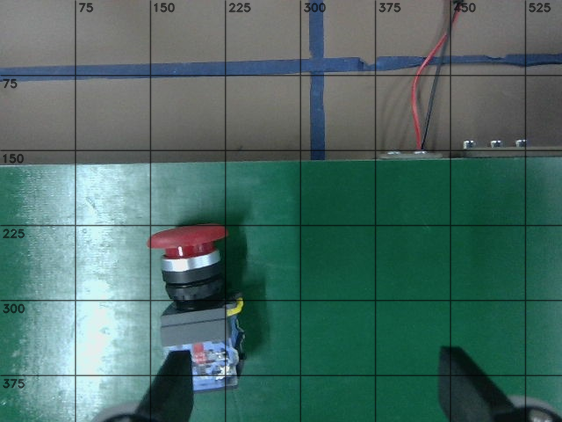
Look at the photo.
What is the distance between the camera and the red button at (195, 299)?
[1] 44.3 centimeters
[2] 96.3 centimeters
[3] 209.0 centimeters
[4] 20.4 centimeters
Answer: 4
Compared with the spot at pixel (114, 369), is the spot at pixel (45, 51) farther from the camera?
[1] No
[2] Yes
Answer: 2
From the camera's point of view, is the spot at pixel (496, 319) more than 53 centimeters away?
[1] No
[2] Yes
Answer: 1
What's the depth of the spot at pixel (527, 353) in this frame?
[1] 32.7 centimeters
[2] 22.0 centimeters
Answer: 2
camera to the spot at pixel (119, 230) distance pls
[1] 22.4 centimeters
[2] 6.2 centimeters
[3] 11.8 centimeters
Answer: 1
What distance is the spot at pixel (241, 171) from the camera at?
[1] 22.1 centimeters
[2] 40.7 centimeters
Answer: 1
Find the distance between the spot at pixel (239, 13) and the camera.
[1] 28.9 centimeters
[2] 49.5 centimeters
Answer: 1
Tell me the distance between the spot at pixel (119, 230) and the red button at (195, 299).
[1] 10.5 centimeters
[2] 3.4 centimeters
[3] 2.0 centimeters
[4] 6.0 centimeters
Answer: 4
